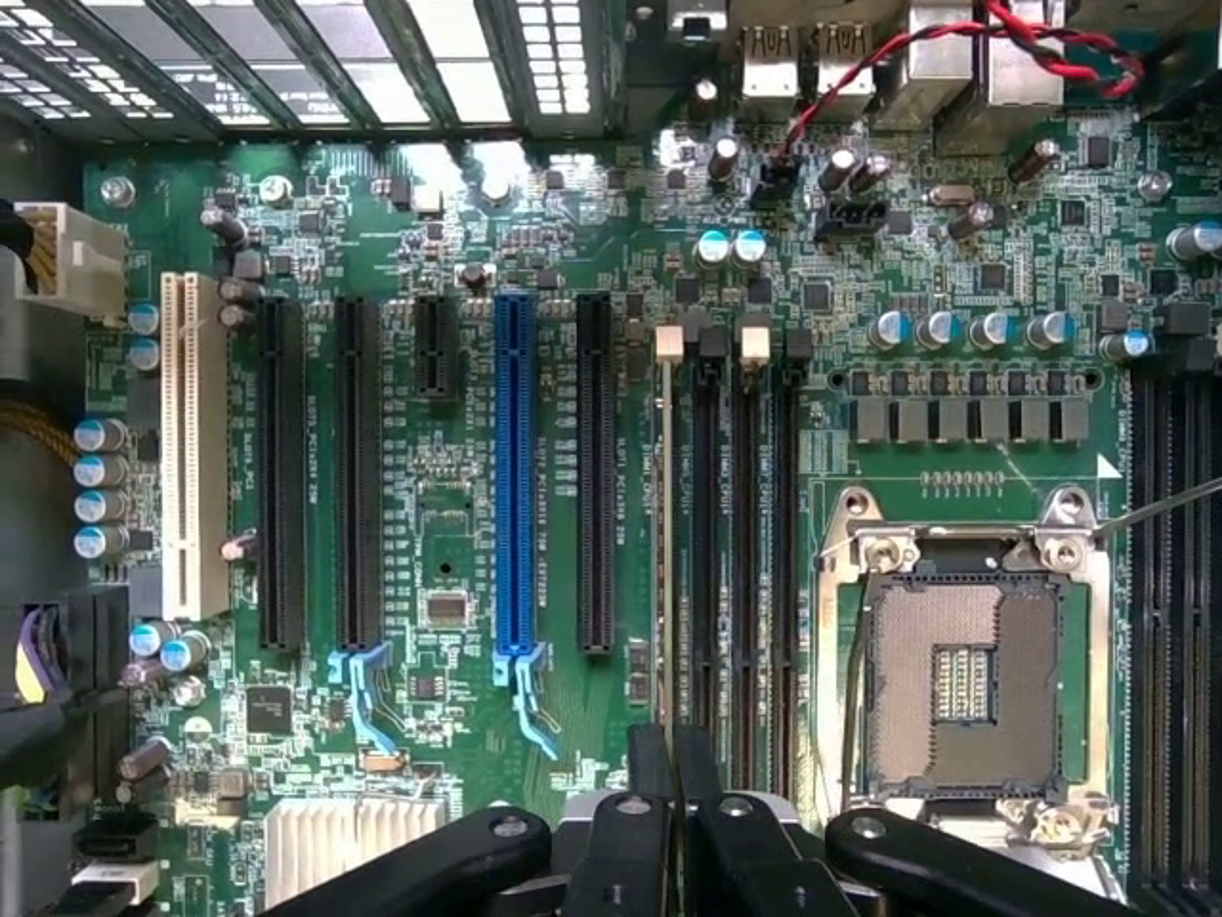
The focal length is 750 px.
Query: After a horizontal mirror of the image, is the ram found to the left or right of the bare processor socket?
[A] right
[B] left
Result: [A]
Query: Were the bare processor socket swapped with the ram, would the bare processor socket move toward the left side of the frame?
[A] yes
[B] no
Result: [A]
